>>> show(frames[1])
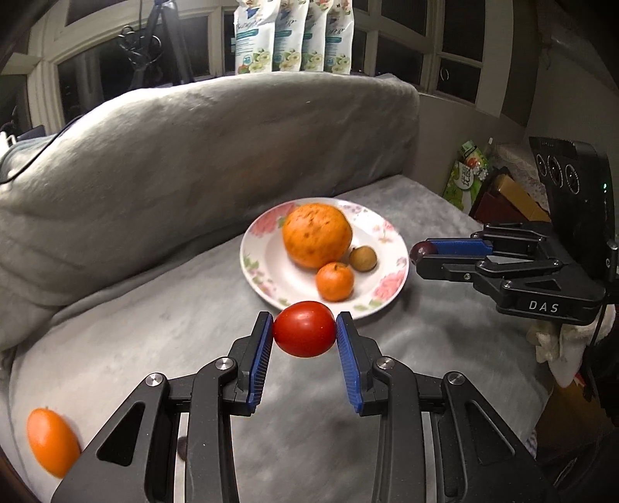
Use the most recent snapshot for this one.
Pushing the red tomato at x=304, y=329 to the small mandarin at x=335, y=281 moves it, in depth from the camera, farther
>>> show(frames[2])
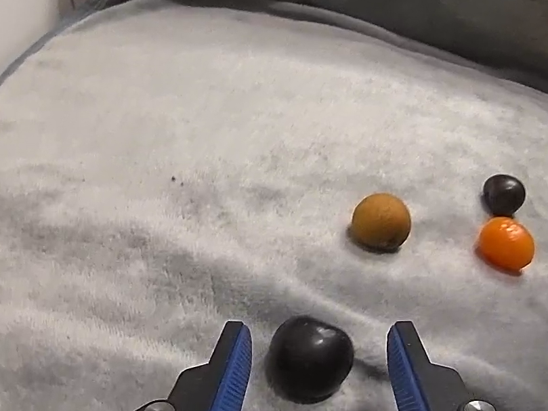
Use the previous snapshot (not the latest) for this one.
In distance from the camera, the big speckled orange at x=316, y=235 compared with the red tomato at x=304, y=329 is farther.
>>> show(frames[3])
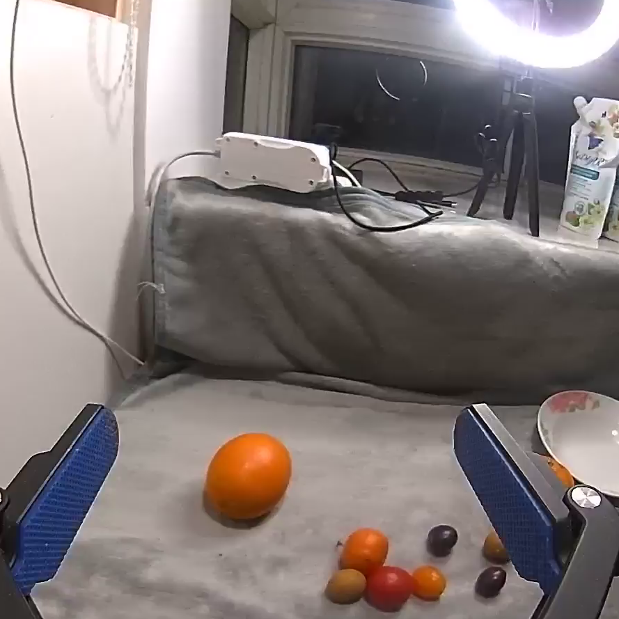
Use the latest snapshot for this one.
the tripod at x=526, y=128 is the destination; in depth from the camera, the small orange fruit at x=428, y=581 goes farther
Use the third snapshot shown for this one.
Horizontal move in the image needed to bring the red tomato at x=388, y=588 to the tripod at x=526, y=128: right.
